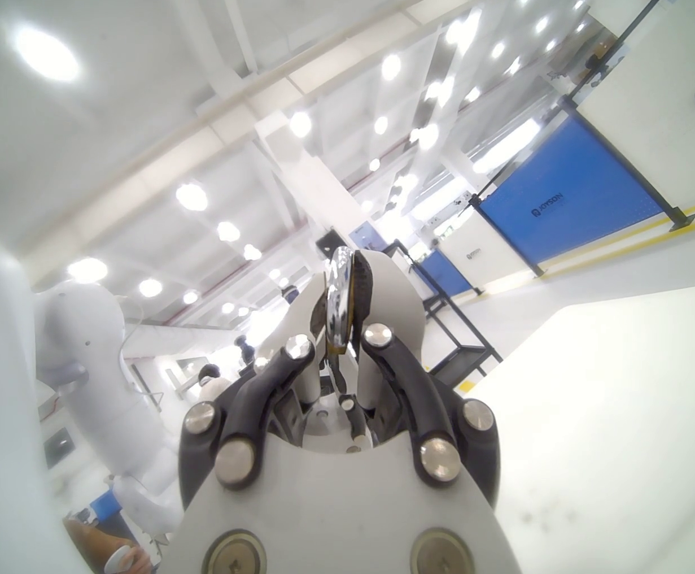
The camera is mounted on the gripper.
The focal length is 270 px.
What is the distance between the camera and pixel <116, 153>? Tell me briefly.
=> Roughly 9.7 feet from the viewpoint.
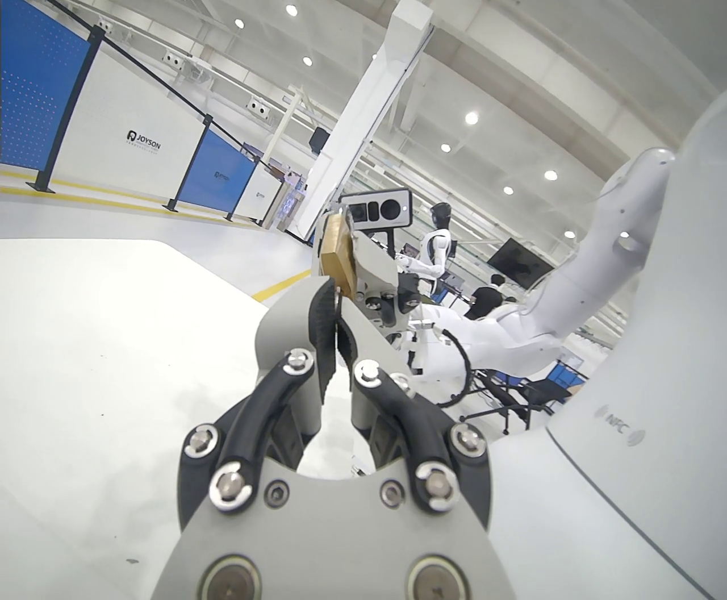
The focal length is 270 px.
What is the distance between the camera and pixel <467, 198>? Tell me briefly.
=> Roughly 21.9 feet from the viewpoint.
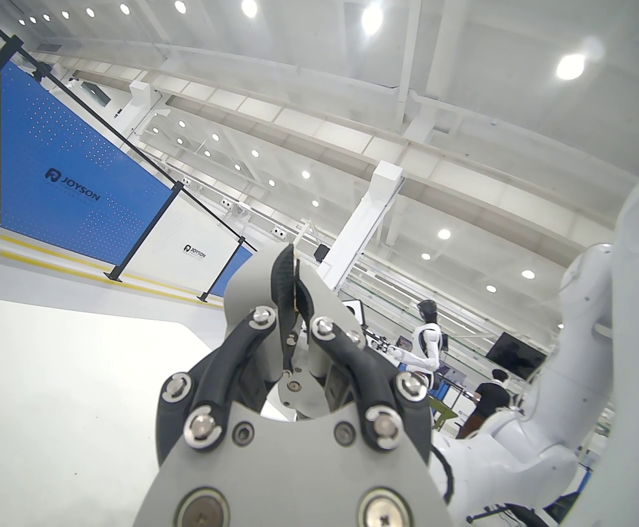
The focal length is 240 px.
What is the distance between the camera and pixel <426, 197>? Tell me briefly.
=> Roughly 16.8 feet from the viewpoint.
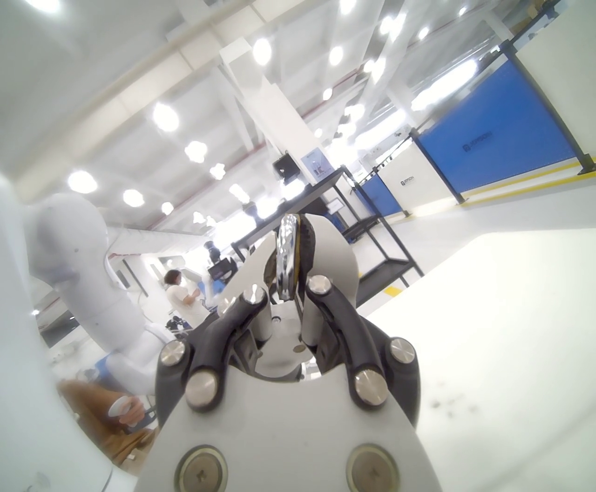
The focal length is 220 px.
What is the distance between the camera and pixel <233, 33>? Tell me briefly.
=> Roughly 9.2 feet from the viewpoint.
